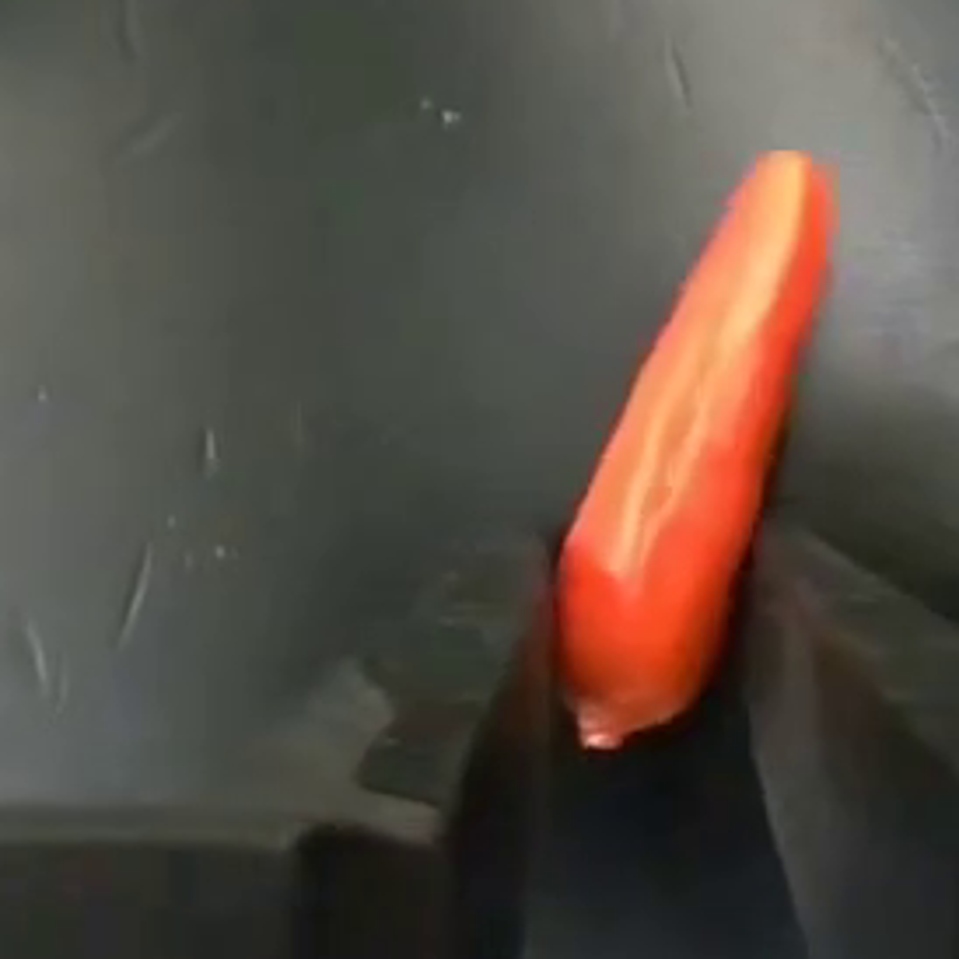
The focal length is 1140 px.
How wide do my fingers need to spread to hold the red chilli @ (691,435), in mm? Roughly 14 millimetres.
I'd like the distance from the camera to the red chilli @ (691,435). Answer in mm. Roughly 96 millimetres.
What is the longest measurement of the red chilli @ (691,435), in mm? Roughly 56 millimetres.
